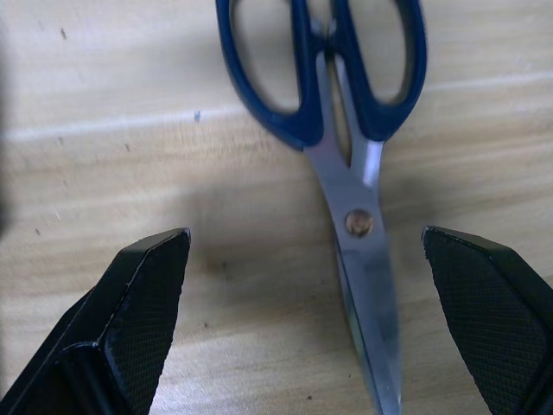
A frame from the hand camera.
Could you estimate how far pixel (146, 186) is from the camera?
12.8 cm
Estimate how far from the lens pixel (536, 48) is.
15.4 cm
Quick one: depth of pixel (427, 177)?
13.7 cm
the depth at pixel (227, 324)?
12.1 cm
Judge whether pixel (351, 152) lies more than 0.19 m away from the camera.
Nope
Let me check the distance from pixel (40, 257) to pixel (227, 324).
7.1 cm
